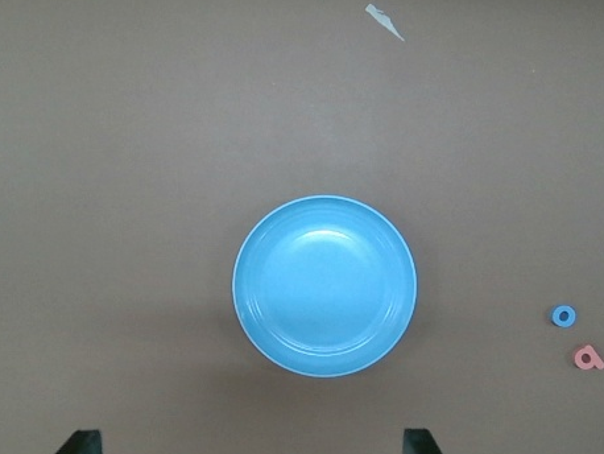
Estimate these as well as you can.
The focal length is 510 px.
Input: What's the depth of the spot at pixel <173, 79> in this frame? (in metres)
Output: 0.561m
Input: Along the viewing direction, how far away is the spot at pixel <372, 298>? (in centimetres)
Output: 56.2cm
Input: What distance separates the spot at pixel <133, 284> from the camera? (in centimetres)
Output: 56.9cm
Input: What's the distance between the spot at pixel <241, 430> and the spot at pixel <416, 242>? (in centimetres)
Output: 29.1cm
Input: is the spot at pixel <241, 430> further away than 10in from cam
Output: yes
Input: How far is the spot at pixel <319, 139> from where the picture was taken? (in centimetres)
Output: 56.4cm
